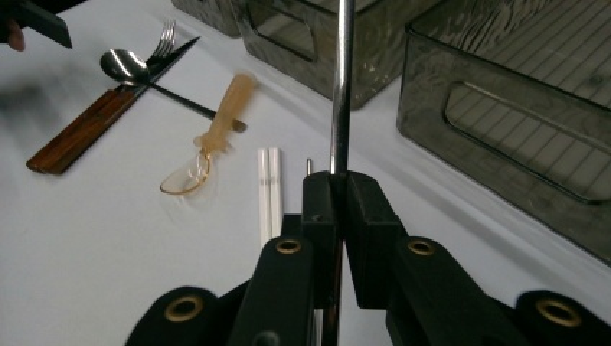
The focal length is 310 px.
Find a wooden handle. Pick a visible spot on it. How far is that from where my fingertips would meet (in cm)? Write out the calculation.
Where the fingertips would meet: at (330, 191), depth ~ 11.2 cm
Wooden handle: at (71, 143), depth ~ 26.0 cm
Ahead = object depth - fingertip depth = 26.0 - 11.2 = 14.8 cm
Right of the fingertips ~ -20.4 cm
Down from the fingertips ~ -3.1 cm
Straight-line distance = sqrt(ahead**2 + right**2 + down**2) = sqrt(14.8**2 + (-20.4)**2 + (-3.1)**2) = 25.4 cm
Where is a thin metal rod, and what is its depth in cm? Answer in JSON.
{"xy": [340, 129], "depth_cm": 9.7}
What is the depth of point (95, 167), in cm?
25.5
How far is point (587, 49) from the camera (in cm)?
23.8
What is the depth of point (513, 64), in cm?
24.5
